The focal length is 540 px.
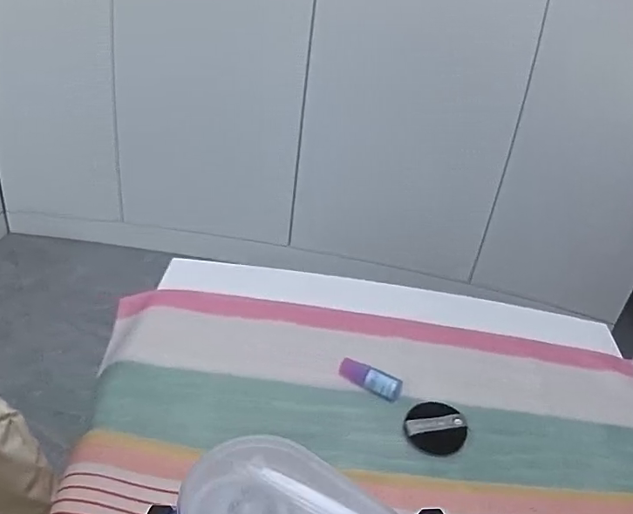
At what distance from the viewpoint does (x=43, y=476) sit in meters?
0.350

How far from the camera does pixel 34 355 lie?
106.4 cm

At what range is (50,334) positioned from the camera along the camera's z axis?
44.40 inches

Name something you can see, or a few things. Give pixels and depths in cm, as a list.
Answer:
- black round disc (436,429): 41.4 cm
- striped cloth (558,495): 38.4 cm
- small purple-and-blue tube (370,379): 45.4 cm

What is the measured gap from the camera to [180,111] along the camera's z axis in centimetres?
123.5

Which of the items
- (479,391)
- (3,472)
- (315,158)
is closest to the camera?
(3,472)

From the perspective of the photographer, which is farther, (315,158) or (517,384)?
(315,158)

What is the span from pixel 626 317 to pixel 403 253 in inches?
31.81

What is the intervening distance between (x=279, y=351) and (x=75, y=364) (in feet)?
2.495

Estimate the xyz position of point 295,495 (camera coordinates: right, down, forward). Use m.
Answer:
(-0.004, 0.050, 0.105)

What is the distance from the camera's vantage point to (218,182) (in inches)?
51.98

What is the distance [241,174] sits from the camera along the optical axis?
1299 millimetres

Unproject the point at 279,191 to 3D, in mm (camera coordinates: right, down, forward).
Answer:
(-89, -163, 1307)

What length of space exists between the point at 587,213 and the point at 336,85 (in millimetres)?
647

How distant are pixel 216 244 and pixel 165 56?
0.519 metres

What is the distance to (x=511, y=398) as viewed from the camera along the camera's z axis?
477 millimetres

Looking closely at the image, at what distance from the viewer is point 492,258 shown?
1291mm
